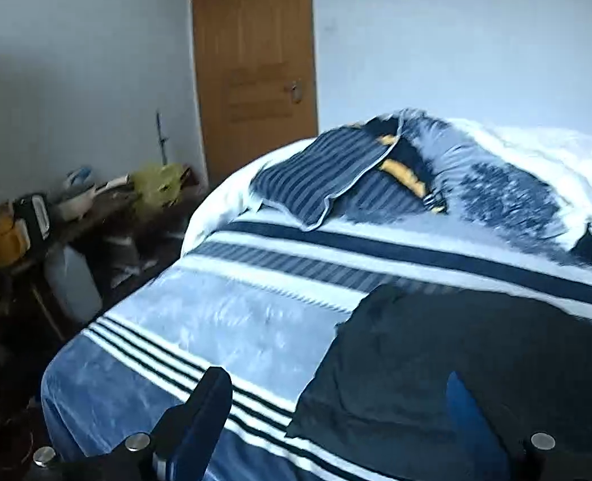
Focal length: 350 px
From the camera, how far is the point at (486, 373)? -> 0.37 m
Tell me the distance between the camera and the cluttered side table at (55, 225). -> 1.30 m
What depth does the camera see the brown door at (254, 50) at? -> 2.18 m
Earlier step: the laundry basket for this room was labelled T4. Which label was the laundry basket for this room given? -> The laundry basket was labelled T4.
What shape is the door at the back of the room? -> The door is a tall, upright rectangle.
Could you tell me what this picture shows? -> It shows a bedroom with a large bed, pillows and a dark piece of fabric on top, seen from behind a gripper's two fingers.
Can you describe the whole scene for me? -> A bed with a blue, white and black striped cover fills most of the view, with pillows and rumpled bedding towards the back and a dark piece of fabric near the front. On the left, a dark table is crowded with household items, and a closed brown door stands in the pale wall behind. Two dark gripper fingers reach in from the bottom edge.
